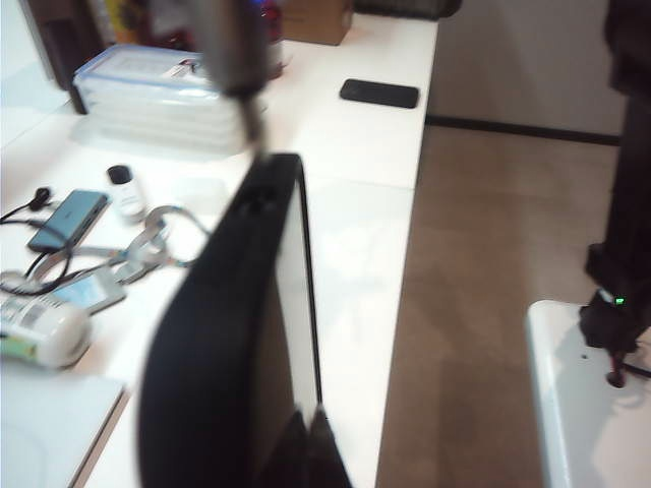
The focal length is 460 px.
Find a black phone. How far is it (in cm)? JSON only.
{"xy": [358, 90], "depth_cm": 99.2}
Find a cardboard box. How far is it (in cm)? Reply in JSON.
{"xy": [312, 20], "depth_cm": 116.0}
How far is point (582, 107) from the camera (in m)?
2.228
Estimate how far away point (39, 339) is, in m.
0.462
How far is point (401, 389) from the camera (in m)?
1.323
